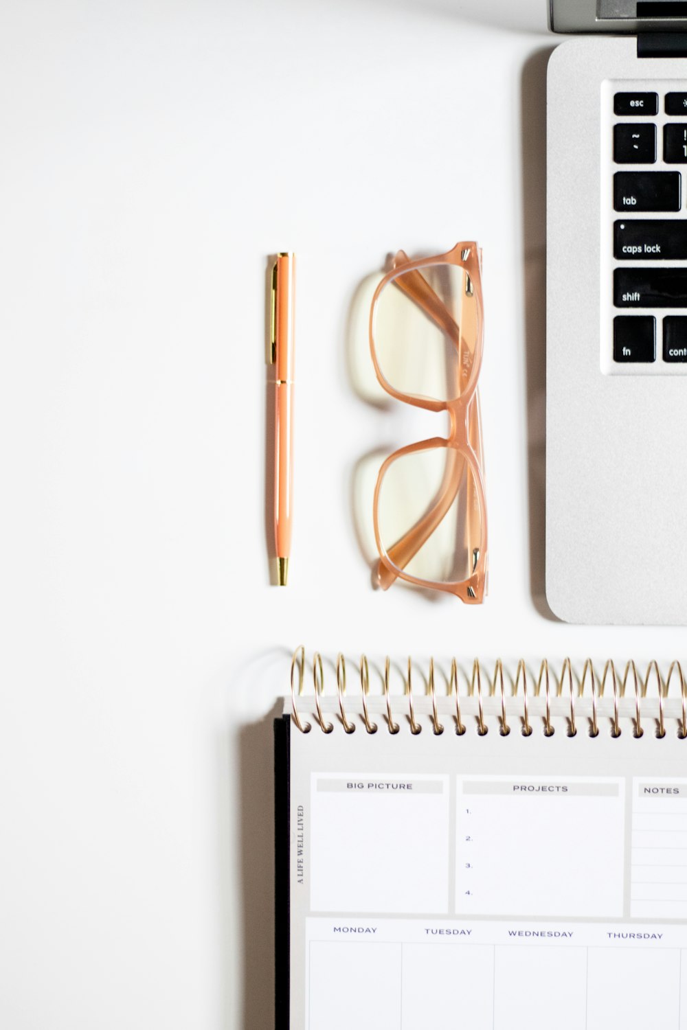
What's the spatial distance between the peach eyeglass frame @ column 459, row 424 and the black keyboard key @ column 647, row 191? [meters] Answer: roughly 0.113 metres
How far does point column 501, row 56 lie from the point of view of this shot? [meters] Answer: roughly 0.467 metres
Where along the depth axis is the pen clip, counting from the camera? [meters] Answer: roughly 0.471 metres
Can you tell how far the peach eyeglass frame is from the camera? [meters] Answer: roughly 0.457 metres
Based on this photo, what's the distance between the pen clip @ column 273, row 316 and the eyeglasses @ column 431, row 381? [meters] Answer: roughly 0.068 metres
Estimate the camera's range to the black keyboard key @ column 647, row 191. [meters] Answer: roughly 0.450 metres
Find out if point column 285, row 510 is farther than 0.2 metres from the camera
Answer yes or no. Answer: yes
